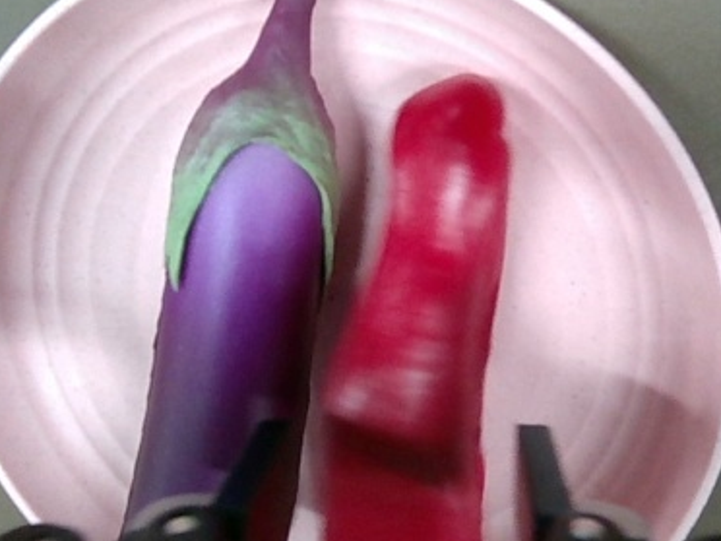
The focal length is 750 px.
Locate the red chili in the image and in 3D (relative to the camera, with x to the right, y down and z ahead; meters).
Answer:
(427, 318), at (0.015, 0.010, 0.163)

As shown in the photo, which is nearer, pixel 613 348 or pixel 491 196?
pixel 491 196

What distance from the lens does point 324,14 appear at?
6.73 inches

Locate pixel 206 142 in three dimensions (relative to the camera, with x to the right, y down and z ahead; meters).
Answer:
(-0.033, -0.028, 0.165)

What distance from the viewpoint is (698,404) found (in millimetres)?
170

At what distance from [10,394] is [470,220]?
14.0 cm

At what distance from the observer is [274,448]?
153 millimetres

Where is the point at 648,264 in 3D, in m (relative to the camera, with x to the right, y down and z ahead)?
(0.067, -0.001, 0.169)

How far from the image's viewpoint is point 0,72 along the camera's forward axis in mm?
178

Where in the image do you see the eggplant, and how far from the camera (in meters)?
[243,297], 0.166 meters

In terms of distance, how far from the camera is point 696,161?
0.560 feet

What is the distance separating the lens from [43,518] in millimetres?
224

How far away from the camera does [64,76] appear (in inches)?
7.27

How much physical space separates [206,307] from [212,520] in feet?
0.177

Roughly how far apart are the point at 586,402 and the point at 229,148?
0.356 ft

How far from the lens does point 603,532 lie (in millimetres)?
115

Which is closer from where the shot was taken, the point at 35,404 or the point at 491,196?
the point at 491,196

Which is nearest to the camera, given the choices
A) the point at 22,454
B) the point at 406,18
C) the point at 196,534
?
the point at 196,534

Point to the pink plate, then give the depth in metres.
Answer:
[640,220], 0.165 metres

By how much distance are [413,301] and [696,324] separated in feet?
0.215
